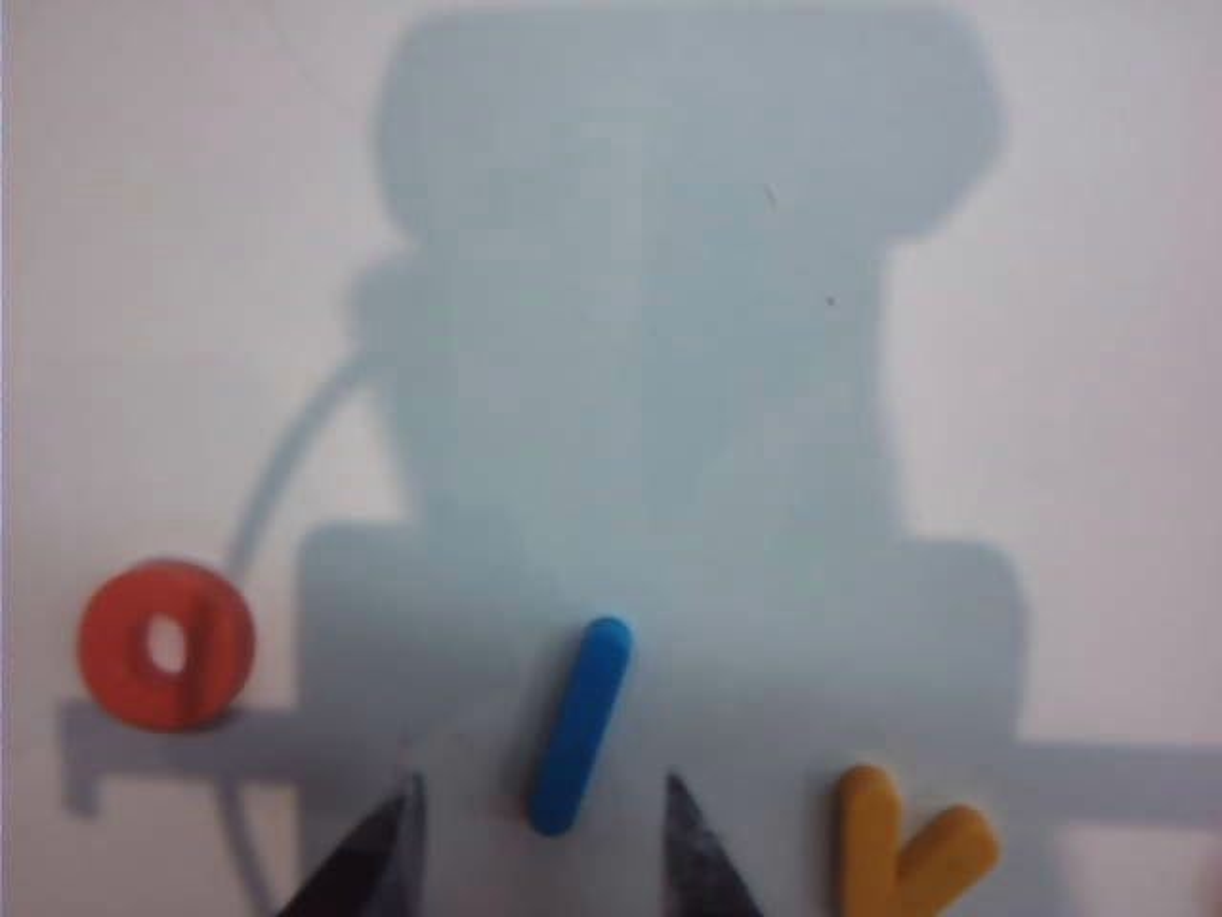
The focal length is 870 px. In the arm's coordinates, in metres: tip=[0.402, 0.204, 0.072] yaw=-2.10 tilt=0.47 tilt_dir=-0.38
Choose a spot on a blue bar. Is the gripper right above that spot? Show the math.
Blue bar: pixel (577, 723)
Going straight down, the gripper lands at: (573, 709)
Offset right in the picture ≈ 0.001 m
Offset up in the picture ≈ -0.002 m
Picture right, in the arm's axes = (cos(yaw), sin(yaw)) = (cos(-2.10), sin(-2.10)) = (-0.505, -0.863)
Picture up, in the arm's axes = (-sin(yaw), cos(yaw)) = (0.863, -0.505)
Move = offset right × picture right + offset up × picture up = 0.001 × (-0.505, -0.863) + (-0.002) × (0.863, -0.505) = (-0.002, 0.000) m
Target = tip + move = (0.402, 0.204) + (-0.002, 0.000) = (0.400, 0.204) m
Distance to move = √((-0.002)² + 0.000²) = 0.002 m
Lined up (within 0.02 m)? 0.002 < 0.02, so yes
